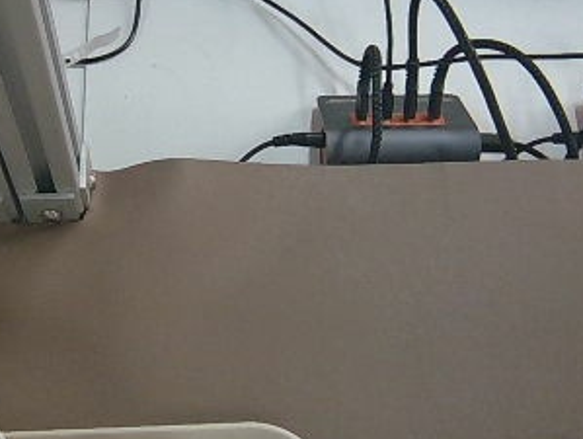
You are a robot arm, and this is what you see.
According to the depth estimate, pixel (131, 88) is 23.7 inches from the camera.
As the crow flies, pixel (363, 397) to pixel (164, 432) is 3.5 inches.
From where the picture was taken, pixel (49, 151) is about 15.3 inches away.
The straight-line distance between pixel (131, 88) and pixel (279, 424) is 11.5 inches.
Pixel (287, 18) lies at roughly 25.3 inches from the camera.
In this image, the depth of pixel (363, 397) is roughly 15.9 inches.
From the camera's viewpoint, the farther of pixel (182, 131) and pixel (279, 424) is pixel (182, 131).
